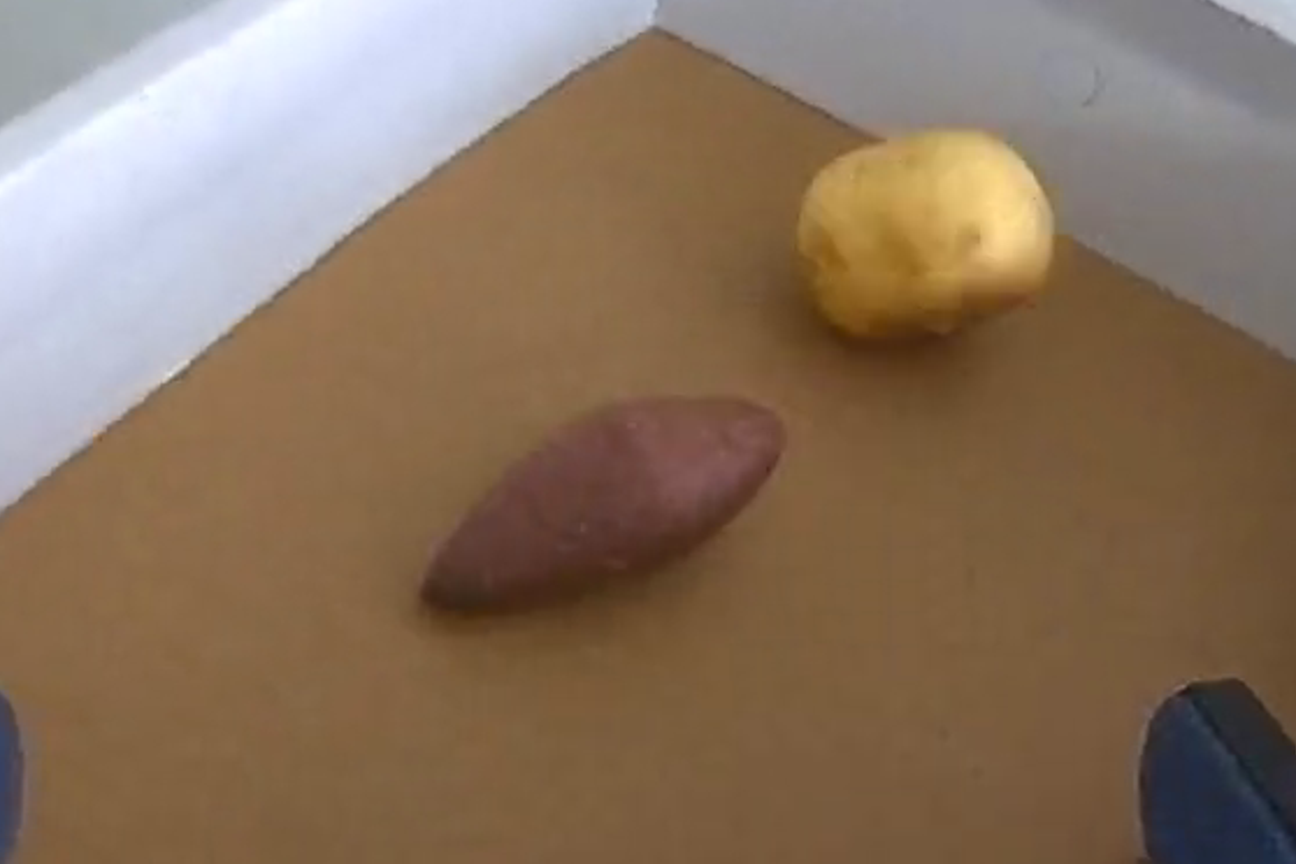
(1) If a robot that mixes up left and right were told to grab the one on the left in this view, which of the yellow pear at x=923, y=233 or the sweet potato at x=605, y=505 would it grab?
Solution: the yellow pear
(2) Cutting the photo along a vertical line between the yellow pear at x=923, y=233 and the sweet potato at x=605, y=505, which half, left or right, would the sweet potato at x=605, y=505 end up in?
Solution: left
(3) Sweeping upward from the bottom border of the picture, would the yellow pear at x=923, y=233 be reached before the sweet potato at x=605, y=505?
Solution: no
